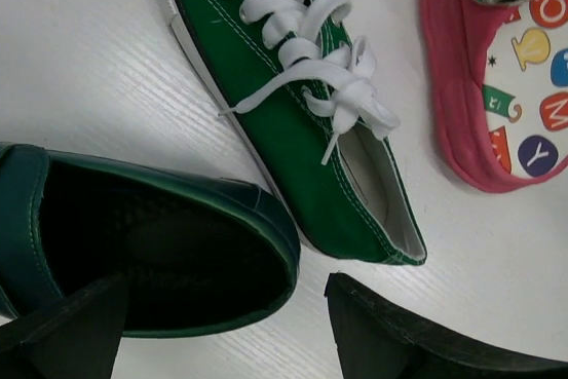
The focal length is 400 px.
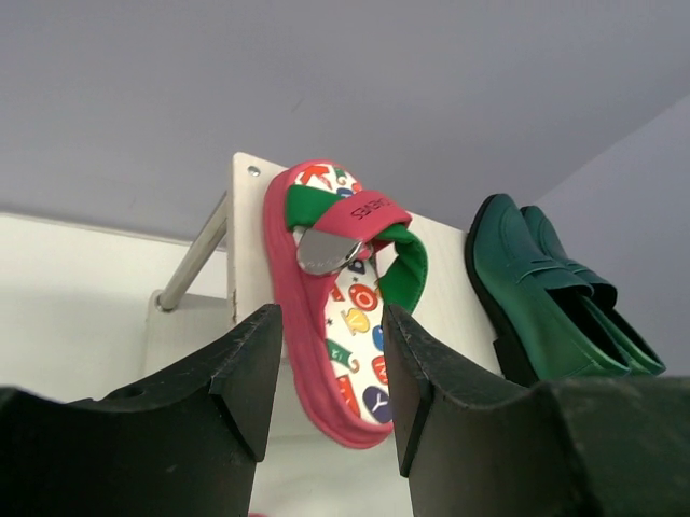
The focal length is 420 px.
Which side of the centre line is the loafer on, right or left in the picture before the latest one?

Left

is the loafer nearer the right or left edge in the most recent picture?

Right

